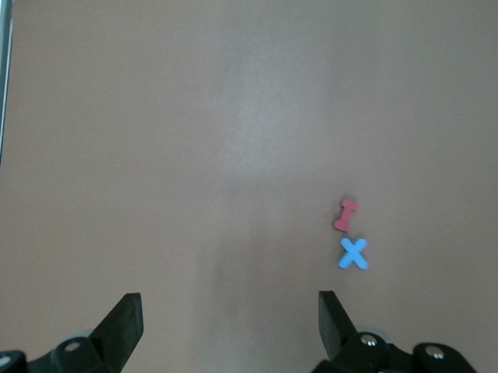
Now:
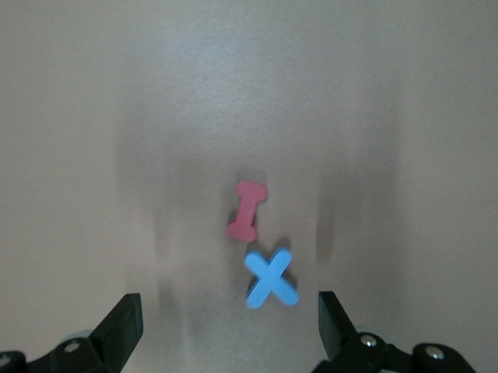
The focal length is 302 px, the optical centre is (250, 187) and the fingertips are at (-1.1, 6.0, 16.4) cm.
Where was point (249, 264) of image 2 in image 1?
[343, 243]
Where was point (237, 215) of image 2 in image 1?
[340, 217]
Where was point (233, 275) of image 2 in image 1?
[332, 249]
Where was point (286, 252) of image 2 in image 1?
[364, 240]
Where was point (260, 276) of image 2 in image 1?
[348, 250]
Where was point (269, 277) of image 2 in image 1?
[353, 252]
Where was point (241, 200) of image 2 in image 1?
[343, 209]
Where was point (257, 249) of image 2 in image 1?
[348, 236]
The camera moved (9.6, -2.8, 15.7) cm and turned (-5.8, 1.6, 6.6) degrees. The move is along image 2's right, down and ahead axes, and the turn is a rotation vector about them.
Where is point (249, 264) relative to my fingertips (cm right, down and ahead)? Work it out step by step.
Same point in image 1: (343, 243)
Lens distortion: small
Corrected for the turn = (343, 243) rotated by (5.8, -1.6, -6.6) degrees = (337, 201)
Parallax in x = 337 - 249 = 88 px
Pixels from centre = 337 - 250 = 87 px
Depth = (focal length * move right - pixels from centre * move ahead) / parallax = (302 * 9.6 - 87 * 15.7) / 88 = (2899.2 - 1365.9) / 88 = 1533.3 / 88 = 17.4 cm
Right of the camera = (x - centre x) * depth / focal length = (249 - 250) * 17.4 / 302 = -0.1 cm
Down from the camera = (y - centre y) * depth / focal length = (264 - 187) * 17.4 / 302 = 4.4 cm
From the fingertips = (right, down, depth) - fingertips = (-0.1, 4.4, 17.4) - (-1.1, 6.0, 16.4) = (1.0, -1.6, 1.0) cm
If I closed now, would that point be between the fingertips? maybe
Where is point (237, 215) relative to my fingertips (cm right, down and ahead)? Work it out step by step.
Same point in image 1: (340, 217)
Lens distortion: small
Corrected for the turn = (340, 217) rotated by (5.8, -1.6, -6.6) degrees = (332, 176)
Parallax in x = 332 - 237 = 95 px
Pixels from centre = 332 - 250 = 82 px
Depth = (focal length * move right - pixels from centre * move ahead) / parallax = (302 * 9.6 - 82 * 15.7) / 95 = (2899.2 - 1287.4) / 95 = 1611.8 / 95 = 17.0 cm
Right of the camera = (x - centre x) * depth / focal length = (237 - 250) * 17.0 / 302 = -0.7 cm
Down from the camera = (y - centre y) * depth / focal length = (215 - 187) * 17.0 / 302 = 1.6 cm
From the fingertips = (right, down, depth) - fingertips = (-0.7, 1.6, 17.0) - (-1.1, 6.0, 16.4) = (0.4, -4.4, 0.6) cm
If I closed now, would that point be between the fingertips? no
